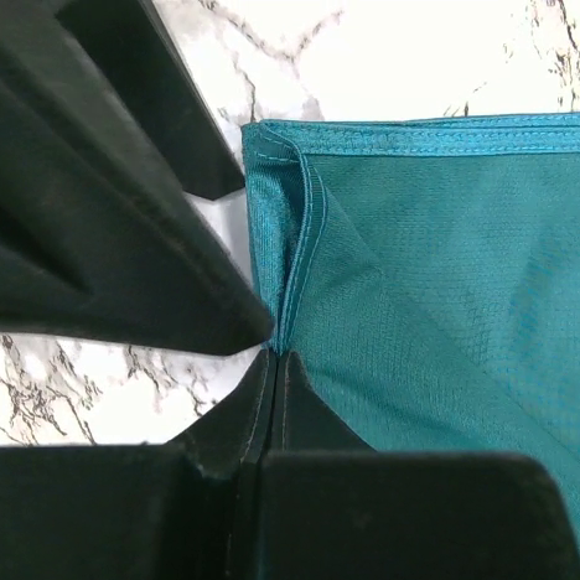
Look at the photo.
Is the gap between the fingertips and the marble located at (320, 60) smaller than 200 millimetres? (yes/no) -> Yes
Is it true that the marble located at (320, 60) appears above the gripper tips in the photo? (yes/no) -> Yes
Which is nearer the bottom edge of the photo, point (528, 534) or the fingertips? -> Point (528, 534)
